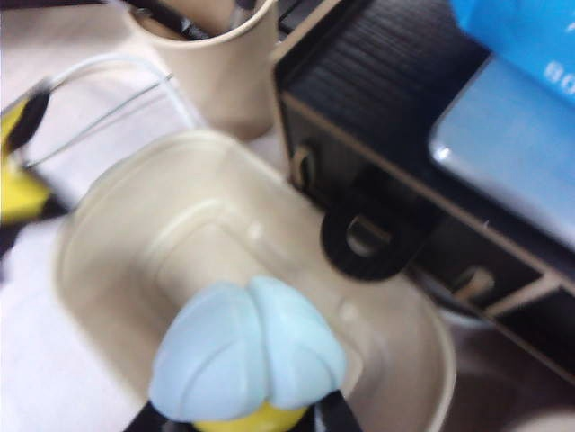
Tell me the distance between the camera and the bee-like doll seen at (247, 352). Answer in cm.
approx. 7.6 centimetres

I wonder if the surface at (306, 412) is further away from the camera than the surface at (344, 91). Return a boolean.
false

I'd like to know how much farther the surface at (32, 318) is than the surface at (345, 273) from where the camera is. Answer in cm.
approx. 8.8 centimetres

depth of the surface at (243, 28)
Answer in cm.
approx. 18.3 centimetres

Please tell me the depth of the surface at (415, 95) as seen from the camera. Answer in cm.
approx. 13.5 centimetres

